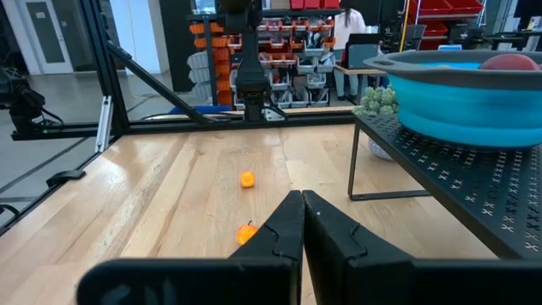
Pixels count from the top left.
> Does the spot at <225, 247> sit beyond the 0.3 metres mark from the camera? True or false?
true
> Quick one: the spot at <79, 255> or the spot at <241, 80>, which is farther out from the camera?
the spot at <241, 80>
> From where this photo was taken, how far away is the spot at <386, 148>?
0.304 metres
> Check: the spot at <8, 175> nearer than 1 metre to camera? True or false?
false
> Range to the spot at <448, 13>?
4.415 metres
